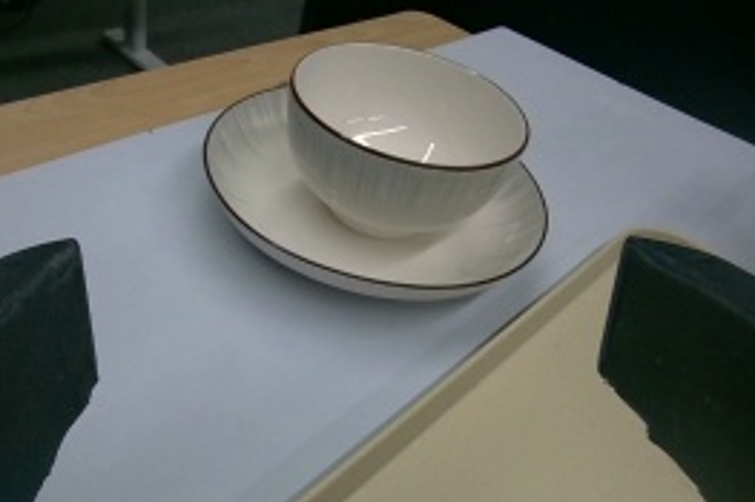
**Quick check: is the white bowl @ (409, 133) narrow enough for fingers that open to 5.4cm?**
No.

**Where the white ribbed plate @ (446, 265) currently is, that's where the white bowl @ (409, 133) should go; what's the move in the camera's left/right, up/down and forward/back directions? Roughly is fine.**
Right 1cm / down 7cm / back 2cm.

